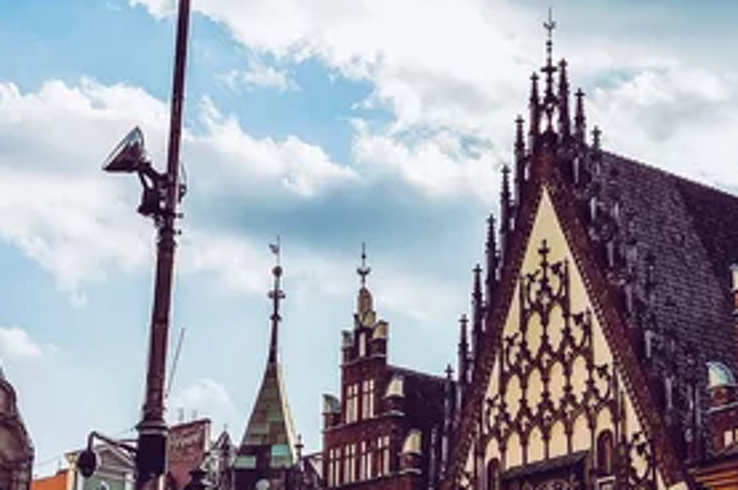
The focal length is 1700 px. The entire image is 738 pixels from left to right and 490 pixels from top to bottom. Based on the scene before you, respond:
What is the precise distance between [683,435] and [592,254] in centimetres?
598

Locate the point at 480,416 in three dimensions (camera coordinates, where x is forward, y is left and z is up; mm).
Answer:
(47361, -3082, -4733)

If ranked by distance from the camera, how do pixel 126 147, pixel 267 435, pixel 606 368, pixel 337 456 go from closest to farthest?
pixel 126 147 < pixel 606 368 < pixel 337 456 < pixel 267 435

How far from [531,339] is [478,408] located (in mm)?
2665

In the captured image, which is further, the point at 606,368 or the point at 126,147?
the point at 606,368

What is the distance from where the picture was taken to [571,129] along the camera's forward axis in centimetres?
4753

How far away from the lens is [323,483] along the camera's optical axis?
5278 cm

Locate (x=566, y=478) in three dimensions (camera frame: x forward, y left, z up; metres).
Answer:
(43.90, -5.02, -5.93)

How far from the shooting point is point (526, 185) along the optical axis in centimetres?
4808

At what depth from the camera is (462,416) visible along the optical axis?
47.9m

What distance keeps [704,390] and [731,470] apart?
9013 mm

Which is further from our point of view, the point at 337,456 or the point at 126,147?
the point at 337,456

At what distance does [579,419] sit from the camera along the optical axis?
4411 cm

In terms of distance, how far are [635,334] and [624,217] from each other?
4151 millimetres

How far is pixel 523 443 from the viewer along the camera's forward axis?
149ft

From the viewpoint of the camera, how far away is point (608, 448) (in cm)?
4297

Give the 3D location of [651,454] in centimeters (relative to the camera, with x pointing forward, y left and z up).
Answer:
(4178, -684, -505)

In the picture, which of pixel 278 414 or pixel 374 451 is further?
pixel 278 414

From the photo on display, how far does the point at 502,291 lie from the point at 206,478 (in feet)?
102

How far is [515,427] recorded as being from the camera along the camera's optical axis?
46.0 m

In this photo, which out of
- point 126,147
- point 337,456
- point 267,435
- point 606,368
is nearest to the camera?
point 126,147

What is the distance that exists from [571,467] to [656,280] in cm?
563

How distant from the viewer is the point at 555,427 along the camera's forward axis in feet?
147
